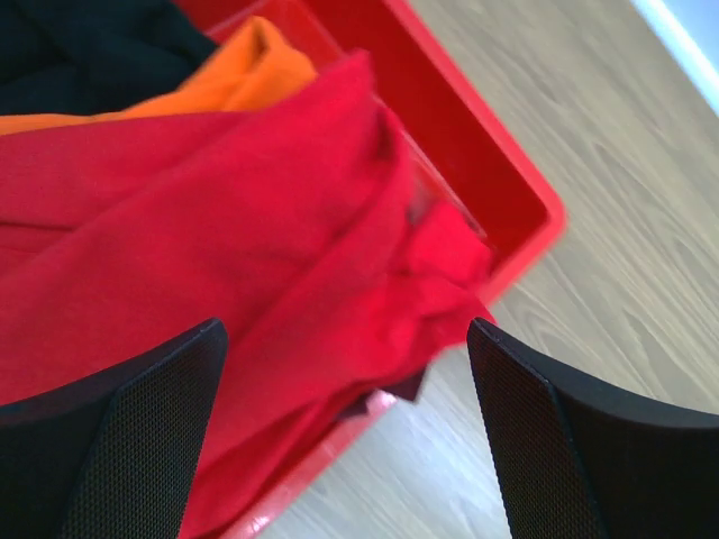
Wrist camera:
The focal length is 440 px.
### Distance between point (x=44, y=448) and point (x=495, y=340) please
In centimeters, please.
Around 10.3 cm.

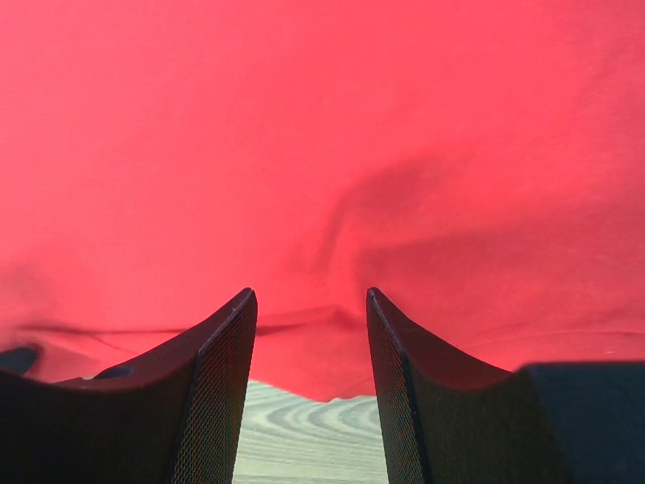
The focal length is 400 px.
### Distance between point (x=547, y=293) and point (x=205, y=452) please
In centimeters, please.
Around 16.4 cm.

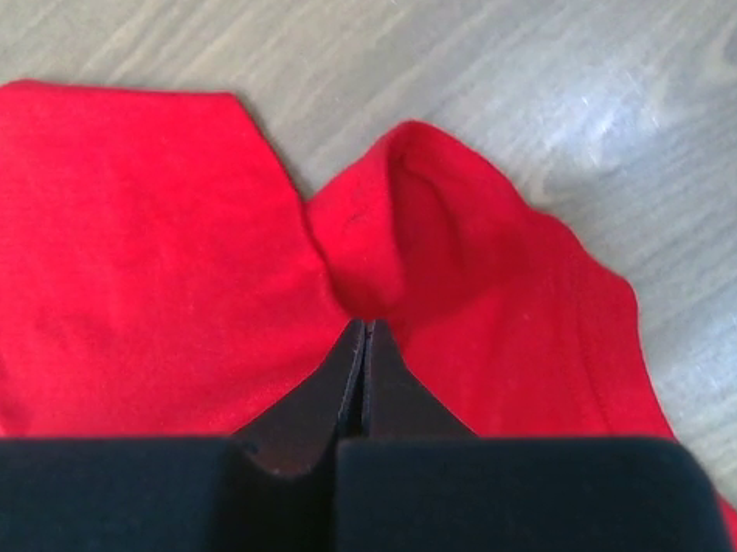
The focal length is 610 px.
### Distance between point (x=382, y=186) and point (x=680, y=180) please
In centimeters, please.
Around 9.5 cm.

